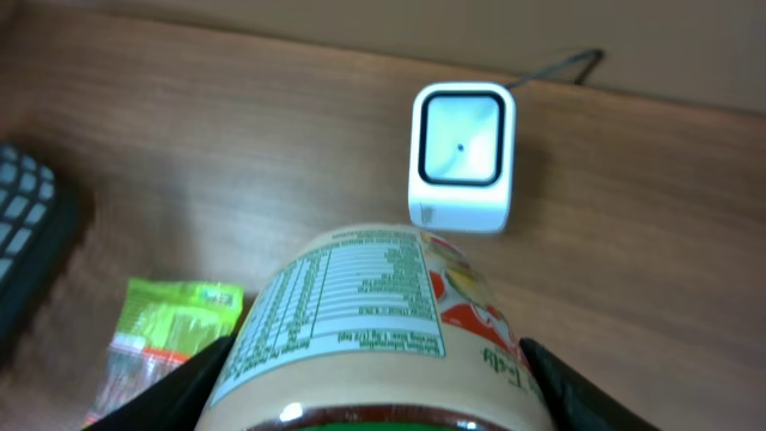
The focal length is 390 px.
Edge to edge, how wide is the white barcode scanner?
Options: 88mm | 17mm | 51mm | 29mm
88mm
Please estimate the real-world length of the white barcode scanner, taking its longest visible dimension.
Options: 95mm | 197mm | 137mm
137mm
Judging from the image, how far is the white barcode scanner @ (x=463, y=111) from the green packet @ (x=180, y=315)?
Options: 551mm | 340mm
340mm
